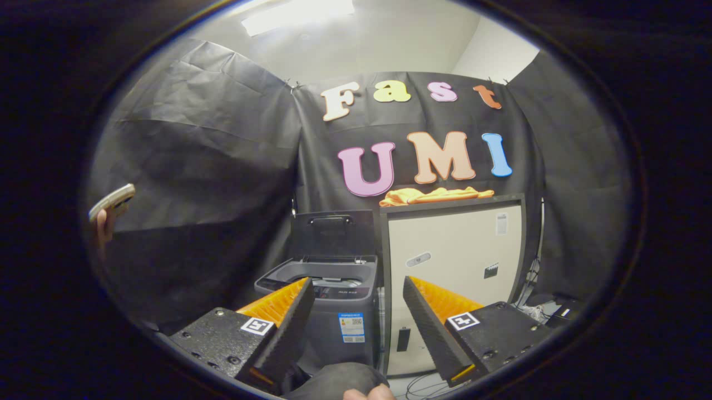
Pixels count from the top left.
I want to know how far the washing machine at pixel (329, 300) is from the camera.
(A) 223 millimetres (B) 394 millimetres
(B) 394 millimetres

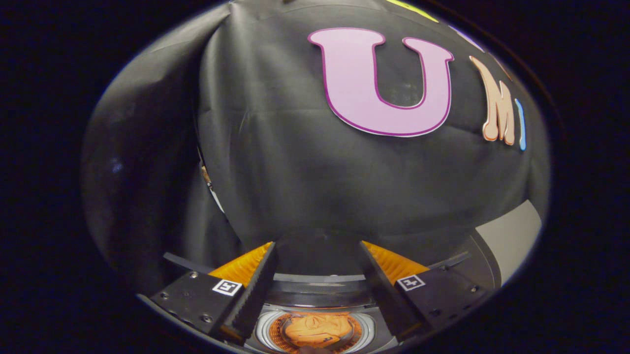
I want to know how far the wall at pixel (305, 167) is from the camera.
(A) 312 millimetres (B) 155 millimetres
(A) 312 millimetres

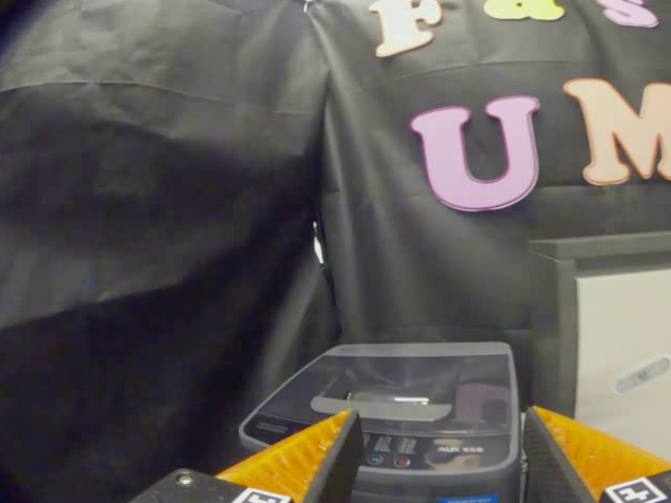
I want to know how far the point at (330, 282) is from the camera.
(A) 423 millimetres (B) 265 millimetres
(A) 423 millimetres

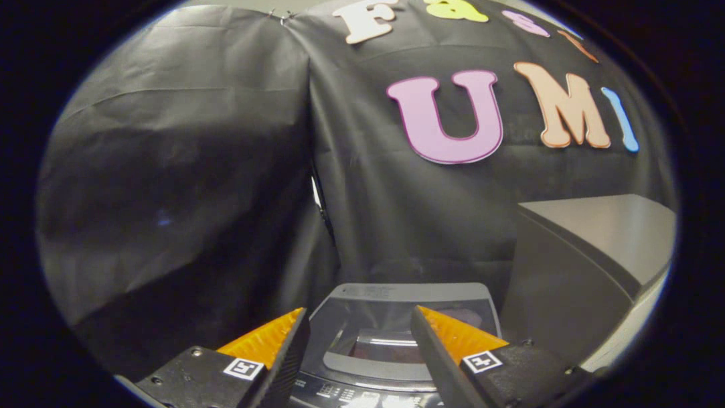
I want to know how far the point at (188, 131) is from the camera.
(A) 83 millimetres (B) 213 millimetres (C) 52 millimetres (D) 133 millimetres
(B) 213 millimetres

